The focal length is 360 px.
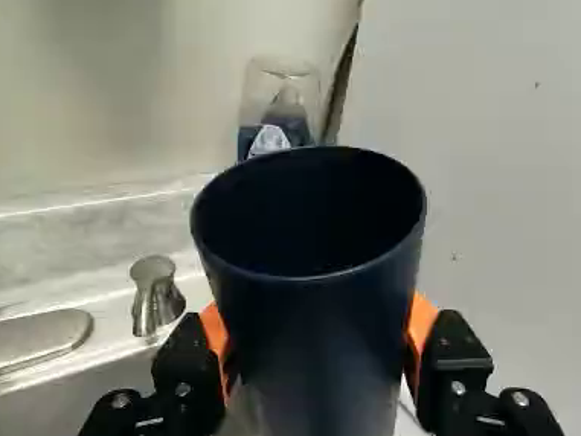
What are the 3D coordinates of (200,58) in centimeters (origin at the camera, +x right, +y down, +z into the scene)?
(-9.0, -16.1, 38.2)

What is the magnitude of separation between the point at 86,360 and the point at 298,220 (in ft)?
0.99

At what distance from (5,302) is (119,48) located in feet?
0.95

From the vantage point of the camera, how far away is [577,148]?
0.20 metres

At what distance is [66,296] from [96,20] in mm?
279

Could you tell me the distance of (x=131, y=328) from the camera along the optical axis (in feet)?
1.26

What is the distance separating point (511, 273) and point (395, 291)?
20.2 cm

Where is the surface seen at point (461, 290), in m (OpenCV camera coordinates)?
(0.142, 0.060, 0.291)

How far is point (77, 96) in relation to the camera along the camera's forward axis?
0.36 metres

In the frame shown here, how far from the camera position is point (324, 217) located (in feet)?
0.54

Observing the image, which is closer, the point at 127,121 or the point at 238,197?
the point at 238,197

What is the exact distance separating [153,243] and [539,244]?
399 millimetres

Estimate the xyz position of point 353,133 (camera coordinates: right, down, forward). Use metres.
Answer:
(0.070, -0.093, 0.402)

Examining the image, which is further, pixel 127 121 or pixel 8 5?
pixel 127 121

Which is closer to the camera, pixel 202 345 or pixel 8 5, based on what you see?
pixel 202 345

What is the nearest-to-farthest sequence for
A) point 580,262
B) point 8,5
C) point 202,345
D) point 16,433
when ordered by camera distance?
point 202,345 < point 580,262 < point 8,5 < point 16,433

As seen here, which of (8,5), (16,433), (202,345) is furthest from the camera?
(16,433)

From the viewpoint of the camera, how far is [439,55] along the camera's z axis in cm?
27.8

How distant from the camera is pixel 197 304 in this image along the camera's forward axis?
41.6 cm

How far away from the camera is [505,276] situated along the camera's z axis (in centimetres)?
25.1

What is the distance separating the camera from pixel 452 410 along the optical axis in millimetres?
109

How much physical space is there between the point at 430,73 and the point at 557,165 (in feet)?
0.41

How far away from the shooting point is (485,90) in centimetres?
24.6
